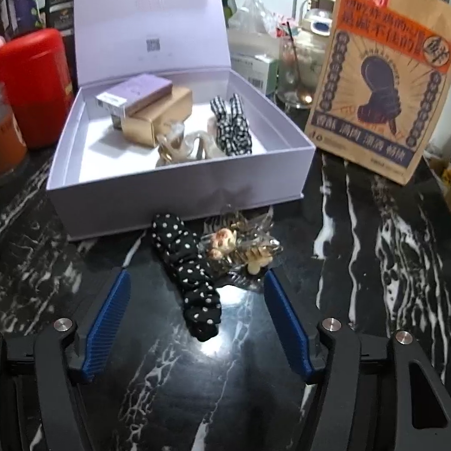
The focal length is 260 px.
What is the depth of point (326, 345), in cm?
6.9
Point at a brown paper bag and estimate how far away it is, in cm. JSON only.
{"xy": [395, 40], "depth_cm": 17.6}
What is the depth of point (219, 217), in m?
0.231
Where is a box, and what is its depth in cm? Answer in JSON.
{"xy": [142, 128], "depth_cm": 28.3}
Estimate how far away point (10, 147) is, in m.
0.252
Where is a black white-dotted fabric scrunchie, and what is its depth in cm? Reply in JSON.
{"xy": [175, 244], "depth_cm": 18.5}
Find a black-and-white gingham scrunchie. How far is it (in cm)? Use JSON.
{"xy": [232, 139], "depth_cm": 26.0}
